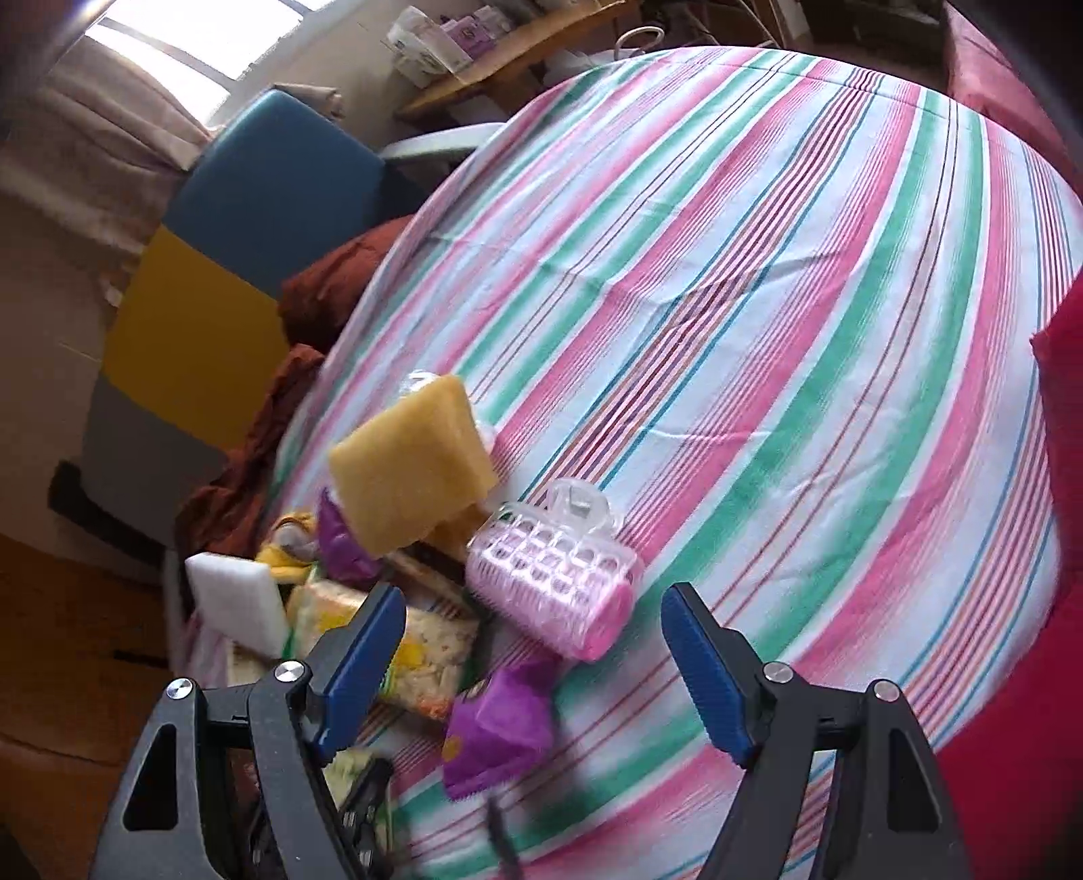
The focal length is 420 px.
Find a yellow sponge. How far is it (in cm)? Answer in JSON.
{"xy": [415, 466], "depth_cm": 16.8}
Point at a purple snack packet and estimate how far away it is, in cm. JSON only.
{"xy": [498, 738], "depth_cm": 12.3}
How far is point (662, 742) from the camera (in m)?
0.13
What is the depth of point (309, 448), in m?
0.34
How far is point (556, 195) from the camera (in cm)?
26.9
